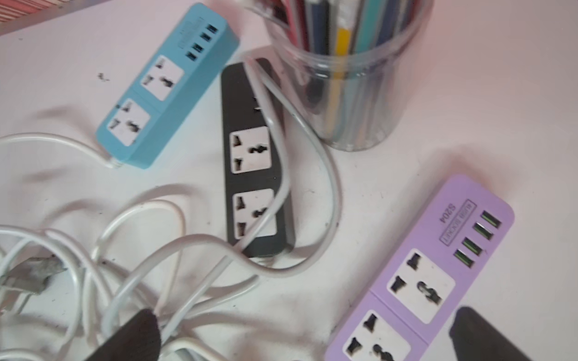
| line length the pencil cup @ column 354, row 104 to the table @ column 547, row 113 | 18.3 cm. |
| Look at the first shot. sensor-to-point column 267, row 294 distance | 27.1 cm. |
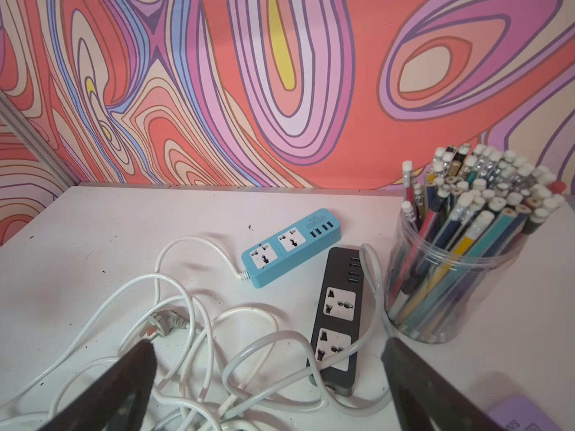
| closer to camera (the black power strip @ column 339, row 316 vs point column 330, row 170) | The black power strip @ column 339, row 316. |
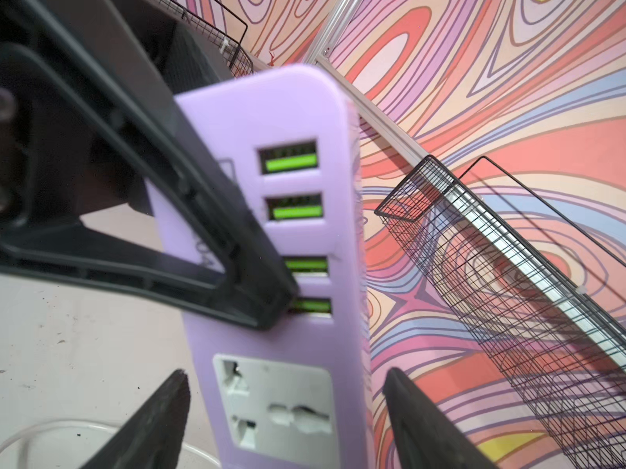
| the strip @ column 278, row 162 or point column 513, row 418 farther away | Point column 513, row 418. |
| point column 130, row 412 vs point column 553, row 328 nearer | Point column 130, row 412. |
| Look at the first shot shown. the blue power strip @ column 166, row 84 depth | 29.6 cm. |
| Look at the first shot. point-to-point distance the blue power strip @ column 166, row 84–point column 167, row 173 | 8.0 cm. |
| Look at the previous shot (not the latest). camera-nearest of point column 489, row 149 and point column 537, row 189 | Point column 537, row 189. |
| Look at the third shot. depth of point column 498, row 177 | 45.5 cm. |
